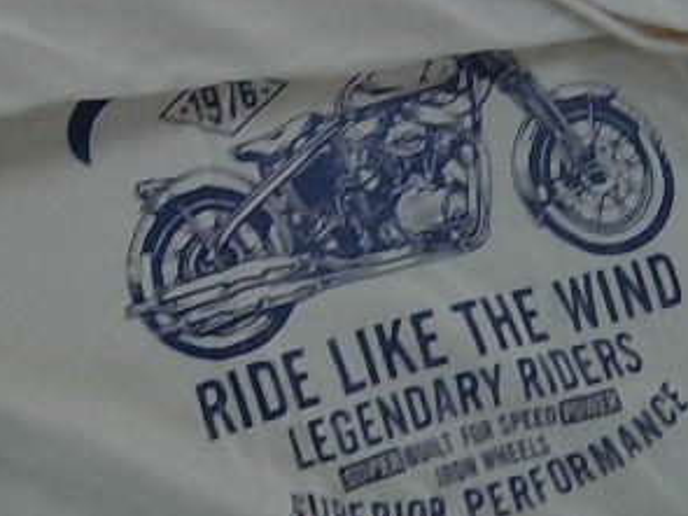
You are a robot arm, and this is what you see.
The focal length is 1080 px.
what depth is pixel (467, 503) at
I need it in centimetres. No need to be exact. 31 cm.
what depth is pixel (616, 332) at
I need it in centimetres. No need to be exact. 34 cm.
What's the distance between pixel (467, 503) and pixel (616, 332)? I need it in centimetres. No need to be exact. 7 cm.
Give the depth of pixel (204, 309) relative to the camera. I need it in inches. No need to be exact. 12 in.
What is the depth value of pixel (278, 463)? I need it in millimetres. 295 mm.
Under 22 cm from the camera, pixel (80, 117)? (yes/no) No.
